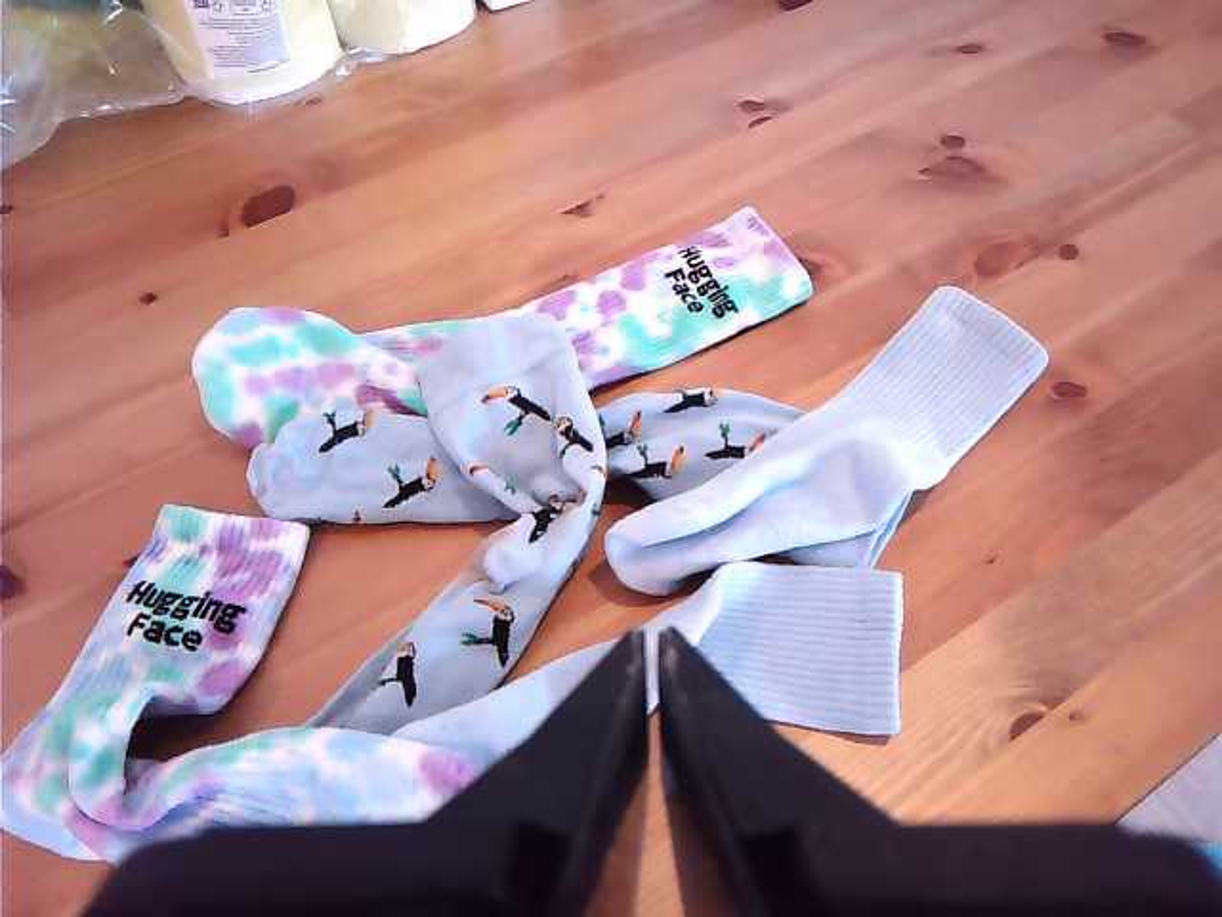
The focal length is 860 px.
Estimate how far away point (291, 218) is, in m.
0.519
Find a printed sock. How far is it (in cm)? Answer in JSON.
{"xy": [825, 488], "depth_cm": 38.2}
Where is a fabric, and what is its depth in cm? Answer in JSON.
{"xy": [184, 629], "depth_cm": 36.3}
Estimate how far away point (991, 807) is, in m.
0.314
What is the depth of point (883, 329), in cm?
43.6
